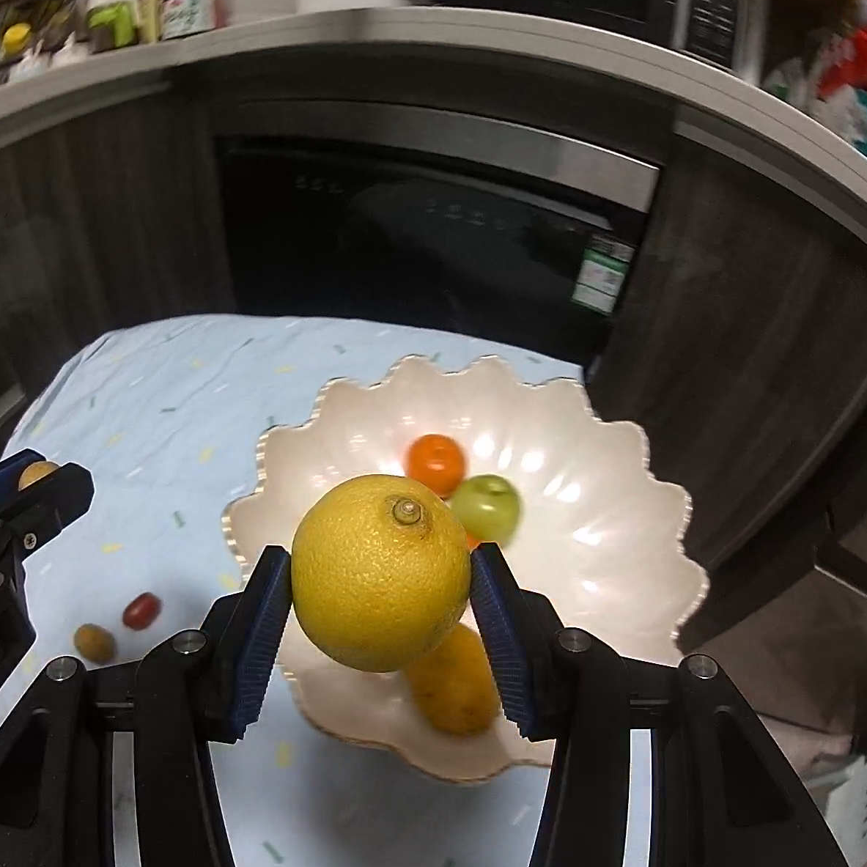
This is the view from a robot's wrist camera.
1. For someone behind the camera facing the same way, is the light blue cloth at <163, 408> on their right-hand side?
no
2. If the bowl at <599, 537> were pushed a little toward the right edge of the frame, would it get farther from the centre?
yes
